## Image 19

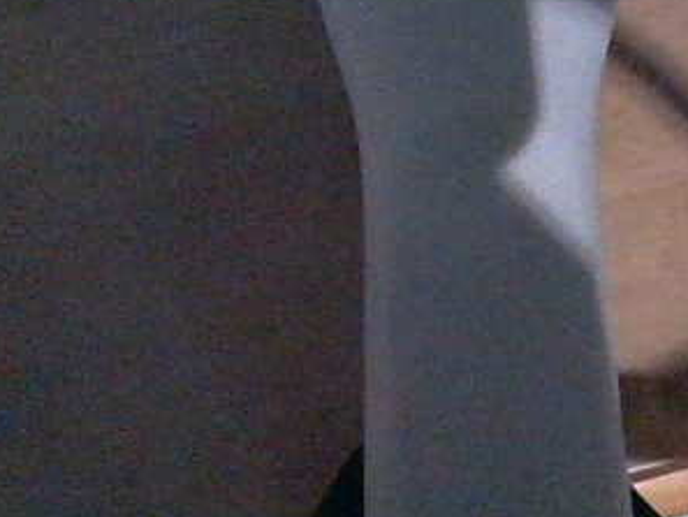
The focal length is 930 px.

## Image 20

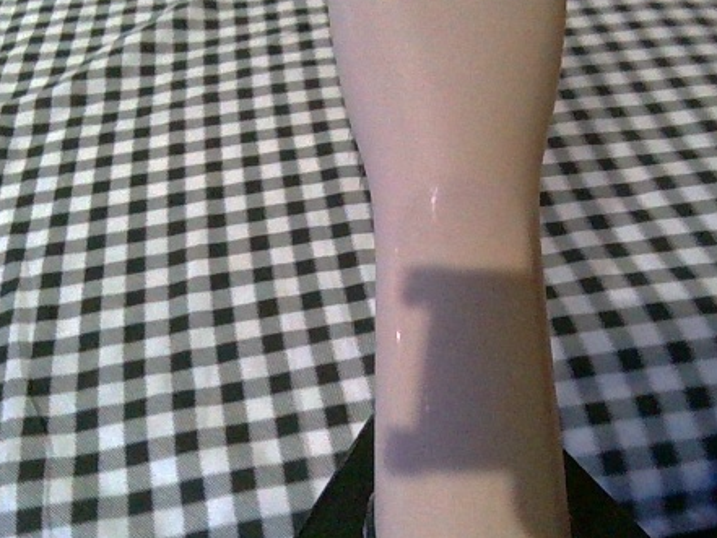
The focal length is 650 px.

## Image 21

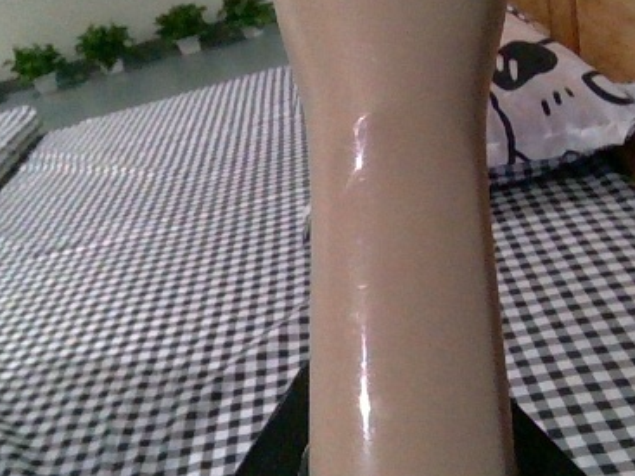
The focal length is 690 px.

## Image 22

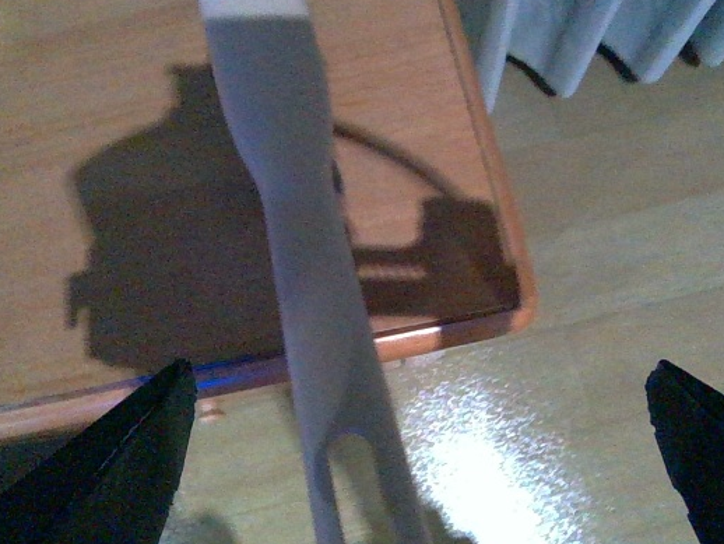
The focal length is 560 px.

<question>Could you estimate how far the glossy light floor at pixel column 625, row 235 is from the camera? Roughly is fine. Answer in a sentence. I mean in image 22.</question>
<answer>Seen from the camera, the glossy light floor at pixel column 625, row 235 lies at a depth of 25 in.</answer>
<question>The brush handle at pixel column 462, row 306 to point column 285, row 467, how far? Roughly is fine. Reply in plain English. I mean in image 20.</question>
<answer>Straight-line distance, the brush handle at pixel column 462, row 306 to point column 285, row 467: 7 in.</answer>
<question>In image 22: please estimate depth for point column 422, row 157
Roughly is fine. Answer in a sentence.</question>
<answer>Point column 422, row 157 appears at a camera distance of 8 in.</answer>
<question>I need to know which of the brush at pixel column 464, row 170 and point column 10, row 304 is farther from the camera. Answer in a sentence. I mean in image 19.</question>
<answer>Of the brush at pixel column 464, row 170 and point column 10, row 304, the one farther from the camera is point column 10, row 304.</answer>
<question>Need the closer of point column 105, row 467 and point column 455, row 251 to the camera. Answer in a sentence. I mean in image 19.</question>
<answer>Of point column 105, row 467 and point column 455, row 251, the one in front from the camera's view is point column 455, row 251.</answer>
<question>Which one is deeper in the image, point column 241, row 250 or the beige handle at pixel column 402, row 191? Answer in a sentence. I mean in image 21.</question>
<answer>In terms of distance to the camera, between the beige handle at pixel column 402, row 191 and point column 241, row 250 the larger belongs to point column 241, row 250.</answer>
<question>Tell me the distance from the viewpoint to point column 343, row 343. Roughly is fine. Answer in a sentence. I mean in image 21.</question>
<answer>The distance from the camera to point column 343, row 343 comes out to 3 in.</answer>
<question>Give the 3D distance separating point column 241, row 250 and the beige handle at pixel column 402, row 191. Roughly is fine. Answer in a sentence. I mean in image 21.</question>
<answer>From point column 241, row 250 to the beige handle at pixel column 402, row 191 it is 32 in.</answer>
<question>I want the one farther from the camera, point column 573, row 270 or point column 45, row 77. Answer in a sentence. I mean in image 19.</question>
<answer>When point column 573, row 270 and point column 45, row 77 are compared by camera distance, the farther is point column 45, row 77.</answer>
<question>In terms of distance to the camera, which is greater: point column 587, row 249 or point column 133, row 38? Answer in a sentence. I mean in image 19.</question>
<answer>Of point column 587, row 249 and point column 133, row 38, the more distant from the viewpoint is point column 133, row 38.</answer>
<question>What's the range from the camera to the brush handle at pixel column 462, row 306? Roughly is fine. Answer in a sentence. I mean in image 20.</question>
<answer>The depth of the brush handle at pixel column 462, row 306 is 3 in.</answer>
